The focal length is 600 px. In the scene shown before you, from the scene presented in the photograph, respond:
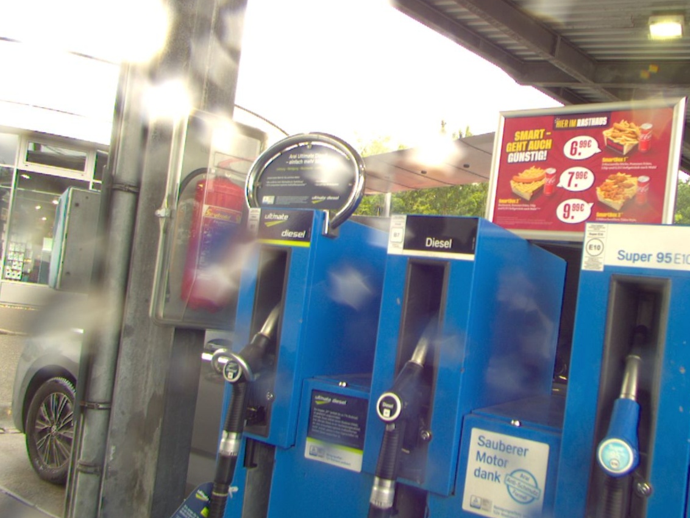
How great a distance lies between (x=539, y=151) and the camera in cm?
127

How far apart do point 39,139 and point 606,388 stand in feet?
46.9

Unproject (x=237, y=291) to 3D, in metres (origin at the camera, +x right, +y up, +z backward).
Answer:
(-0.34, -0.10, -1.96)

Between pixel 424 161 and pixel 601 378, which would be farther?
pixel 424 161

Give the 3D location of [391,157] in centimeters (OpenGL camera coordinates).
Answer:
(109, 223, -1396)

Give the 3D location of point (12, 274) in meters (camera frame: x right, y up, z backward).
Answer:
(-7.44, -0.36, -14.19)

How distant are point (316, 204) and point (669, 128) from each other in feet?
2.58

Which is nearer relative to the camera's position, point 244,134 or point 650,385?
point 244,134

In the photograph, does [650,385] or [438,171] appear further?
[438,171]

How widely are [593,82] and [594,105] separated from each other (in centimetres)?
5

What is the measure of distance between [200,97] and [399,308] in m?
0.99

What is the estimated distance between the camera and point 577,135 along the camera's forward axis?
1.29 m

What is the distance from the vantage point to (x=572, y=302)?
4.93 feet

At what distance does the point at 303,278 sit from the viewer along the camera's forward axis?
4.78 ft

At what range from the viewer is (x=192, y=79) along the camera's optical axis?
6.90 ft

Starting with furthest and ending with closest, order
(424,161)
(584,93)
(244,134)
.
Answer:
1. (424,161)
2. (244,134)
3. (584,93)

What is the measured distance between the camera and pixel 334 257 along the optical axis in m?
1.45

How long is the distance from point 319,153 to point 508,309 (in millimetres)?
597

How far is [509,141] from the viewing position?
1.34 meters

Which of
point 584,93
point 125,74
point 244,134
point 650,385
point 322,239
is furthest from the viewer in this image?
point 125,74

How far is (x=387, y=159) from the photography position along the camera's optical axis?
14.1 metres

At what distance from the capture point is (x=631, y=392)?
215cm

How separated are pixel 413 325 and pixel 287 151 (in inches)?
25.4
